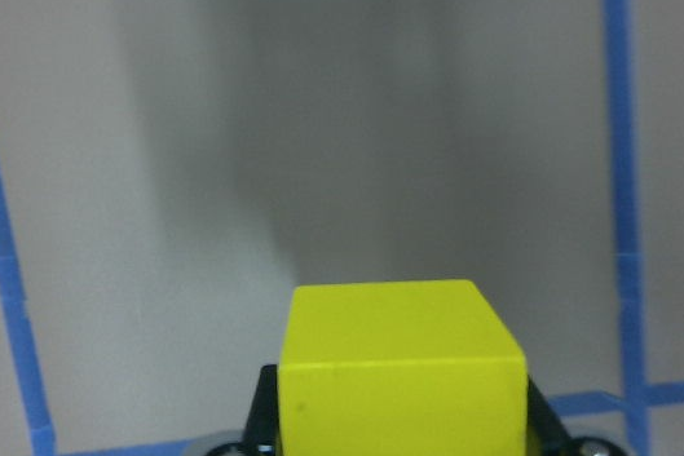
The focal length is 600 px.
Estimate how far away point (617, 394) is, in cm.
24.2
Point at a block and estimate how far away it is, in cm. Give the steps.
Pixel: (402, 375)
Edge pixels: (279, 384), (526, 384)
Span in the image = 526 − 279 = 247 px
True span ≈ 5.1 cm
Distance = focal length × true span ÷ span in the image = 600 × 5.1 ÷ 247 = 12.4 cm
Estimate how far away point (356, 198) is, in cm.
23.0
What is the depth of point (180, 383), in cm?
23.9
